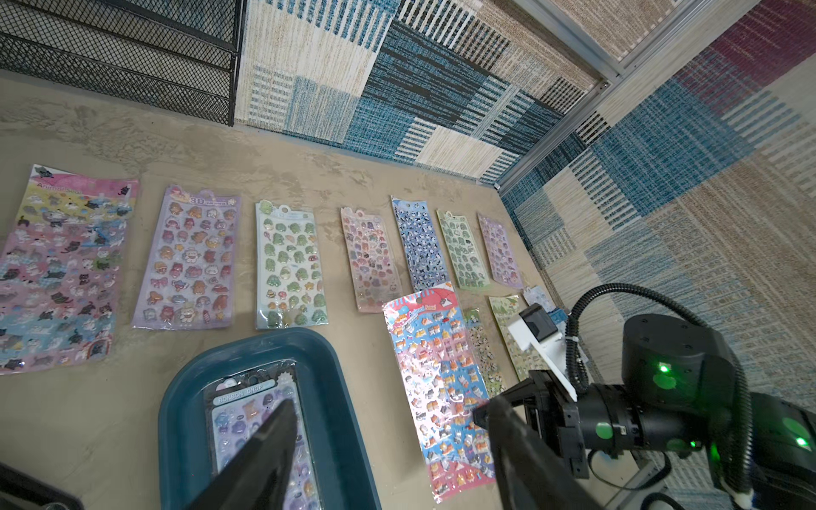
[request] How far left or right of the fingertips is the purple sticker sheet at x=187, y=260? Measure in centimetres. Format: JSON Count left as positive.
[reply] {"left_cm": 26.5}
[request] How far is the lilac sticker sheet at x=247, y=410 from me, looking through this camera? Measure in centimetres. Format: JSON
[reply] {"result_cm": 32.0}
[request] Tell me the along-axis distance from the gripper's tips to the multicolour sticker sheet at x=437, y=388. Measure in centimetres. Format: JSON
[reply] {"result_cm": 17.8}
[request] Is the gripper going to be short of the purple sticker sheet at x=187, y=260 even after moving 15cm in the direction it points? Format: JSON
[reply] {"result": true}
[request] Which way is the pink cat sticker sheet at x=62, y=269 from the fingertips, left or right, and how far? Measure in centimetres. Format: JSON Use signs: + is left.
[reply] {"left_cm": 35.1}
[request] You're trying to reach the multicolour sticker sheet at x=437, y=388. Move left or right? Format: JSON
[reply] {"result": "right"}
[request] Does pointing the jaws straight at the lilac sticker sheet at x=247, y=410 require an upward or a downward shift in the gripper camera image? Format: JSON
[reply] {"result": "down"}
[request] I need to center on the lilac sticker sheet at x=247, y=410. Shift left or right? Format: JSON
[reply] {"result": "left"}
